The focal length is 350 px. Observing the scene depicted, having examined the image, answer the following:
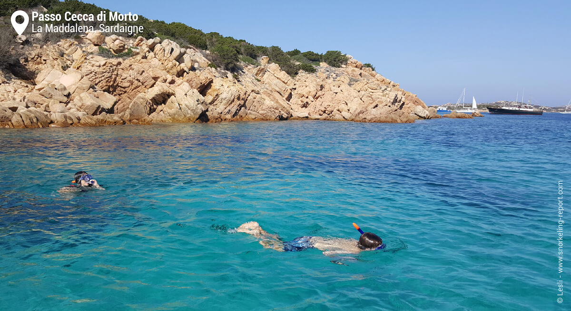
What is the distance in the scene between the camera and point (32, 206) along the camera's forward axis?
9.29 metres

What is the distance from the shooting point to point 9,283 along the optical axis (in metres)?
5.55

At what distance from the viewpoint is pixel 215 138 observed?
83.1 ft

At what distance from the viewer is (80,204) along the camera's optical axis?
9.66 metres

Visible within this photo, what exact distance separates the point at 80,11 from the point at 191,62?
16.5 metres

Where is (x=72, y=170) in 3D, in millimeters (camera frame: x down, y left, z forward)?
(599, 8534, 13852)

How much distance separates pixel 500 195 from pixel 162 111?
103 ft

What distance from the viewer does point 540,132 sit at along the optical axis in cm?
3950

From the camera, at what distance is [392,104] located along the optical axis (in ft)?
176

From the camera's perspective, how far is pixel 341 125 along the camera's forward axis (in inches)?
1666

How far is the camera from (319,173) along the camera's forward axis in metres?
14.9

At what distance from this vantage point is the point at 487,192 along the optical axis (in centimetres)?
1193

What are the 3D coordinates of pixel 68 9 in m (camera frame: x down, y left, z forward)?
(-18.10, 26.87, 42.84)

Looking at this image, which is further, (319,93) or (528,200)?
(319,93)

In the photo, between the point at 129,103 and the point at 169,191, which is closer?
the point at 169,191

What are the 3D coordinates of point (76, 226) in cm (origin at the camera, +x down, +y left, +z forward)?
(163, 483, 801)

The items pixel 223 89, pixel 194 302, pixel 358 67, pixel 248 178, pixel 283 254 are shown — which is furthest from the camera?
pixel 358 67

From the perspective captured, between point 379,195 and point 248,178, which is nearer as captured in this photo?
point 379,195

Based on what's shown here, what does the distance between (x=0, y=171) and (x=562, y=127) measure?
64.5 meters

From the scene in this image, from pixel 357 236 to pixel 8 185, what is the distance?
36.7ft

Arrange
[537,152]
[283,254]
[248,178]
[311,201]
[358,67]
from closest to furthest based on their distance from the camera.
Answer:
[283,254]
[311,201]
[248,178]
[537,152]
[358,67]

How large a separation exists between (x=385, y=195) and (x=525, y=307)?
6236mm

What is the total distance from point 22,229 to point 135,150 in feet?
37.5
